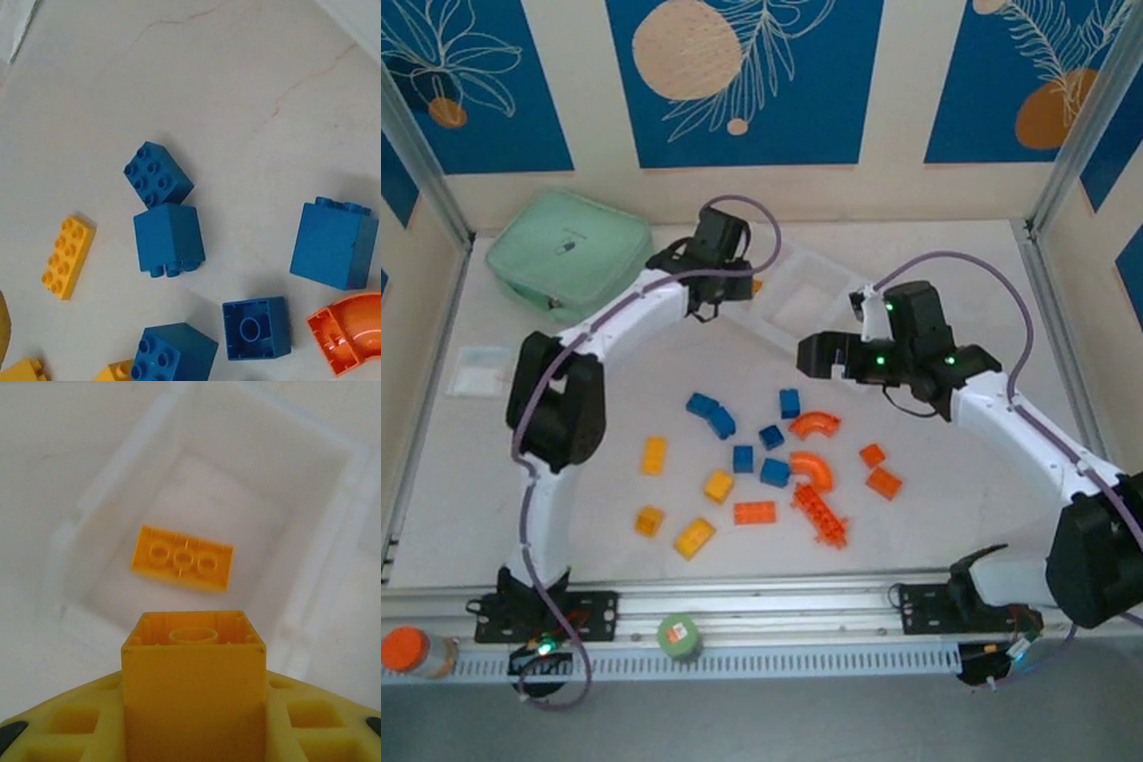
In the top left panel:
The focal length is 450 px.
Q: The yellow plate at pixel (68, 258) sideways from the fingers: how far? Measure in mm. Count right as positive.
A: -133
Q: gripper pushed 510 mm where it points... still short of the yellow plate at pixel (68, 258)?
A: No.
